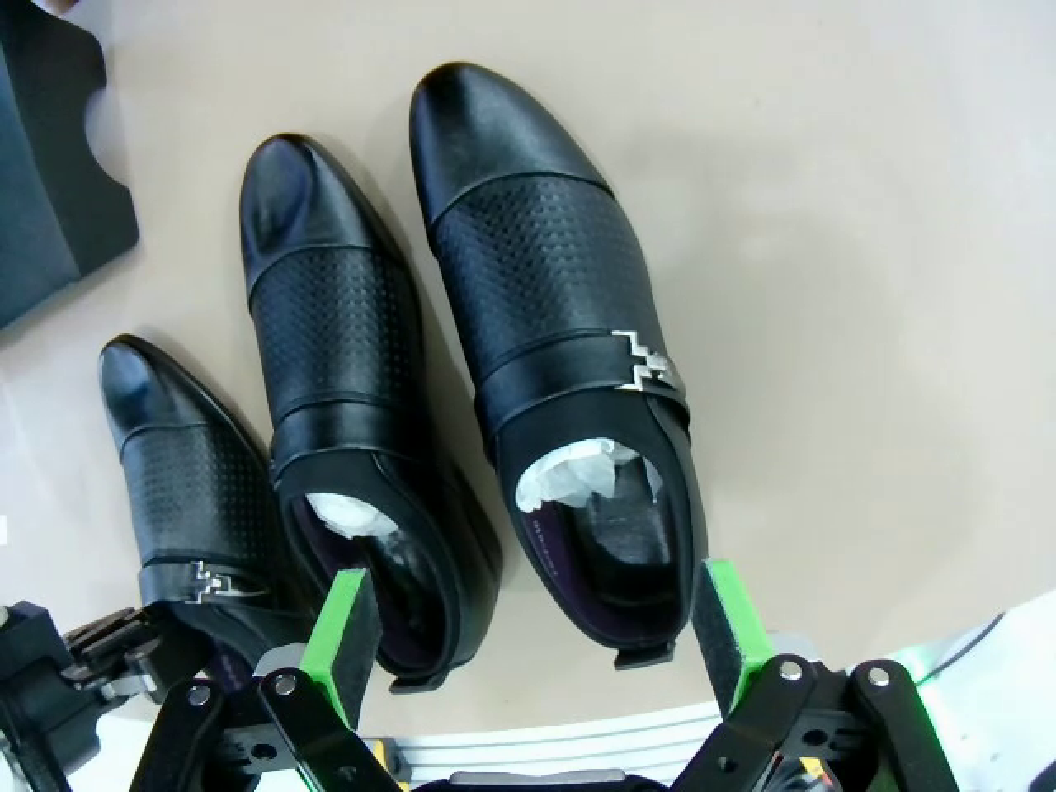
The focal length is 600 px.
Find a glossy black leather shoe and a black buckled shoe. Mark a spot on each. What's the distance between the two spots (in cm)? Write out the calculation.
Glossy black leather shoe: pixel (581, 400), depth ≈ 21.1 cm
Black buckled shoe: pixel (210, 545), depth ≈ 29.6 cm
Offset in the image plane ≈ 21.2 cm
Depth offset = 29.6 − 21.1 = 8.5 cm
Distance = √(offset in the image plane² + depth offset²) = √(21.2² + 8.5²) = 22.8 cm
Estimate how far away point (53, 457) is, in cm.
37.8
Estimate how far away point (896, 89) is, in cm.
23.0
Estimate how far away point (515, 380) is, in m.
0.223
